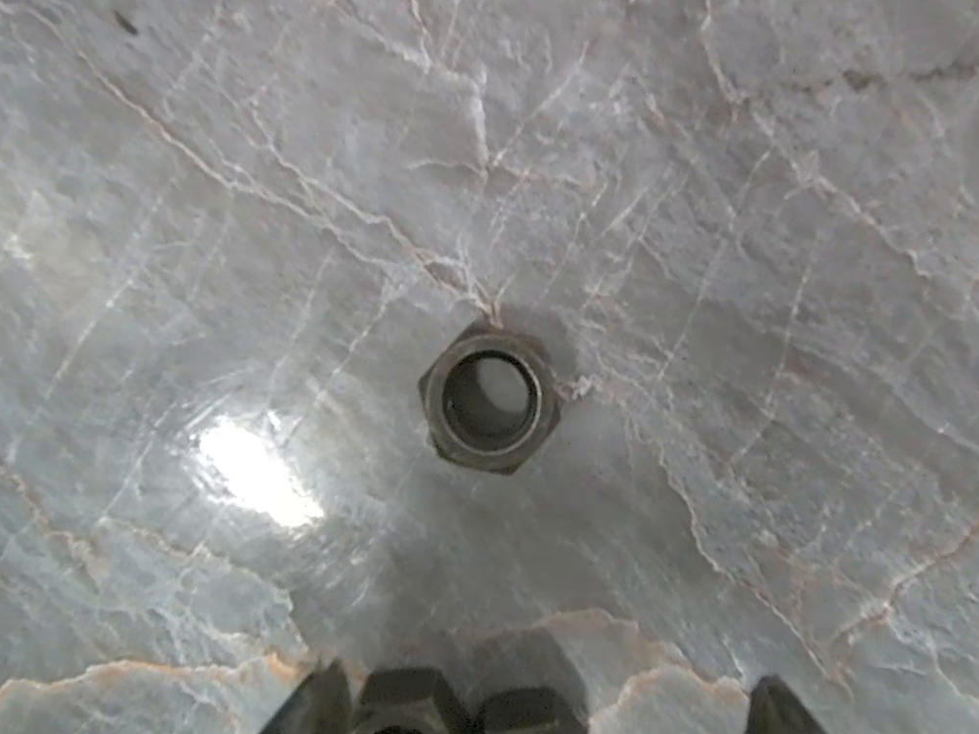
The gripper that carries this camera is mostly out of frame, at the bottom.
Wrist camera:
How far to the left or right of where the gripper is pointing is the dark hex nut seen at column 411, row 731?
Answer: Probably 0.8 inches left.
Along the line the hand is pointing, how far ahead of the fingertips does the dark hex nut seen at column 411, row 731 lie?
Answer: Looks like 0.3 inches.
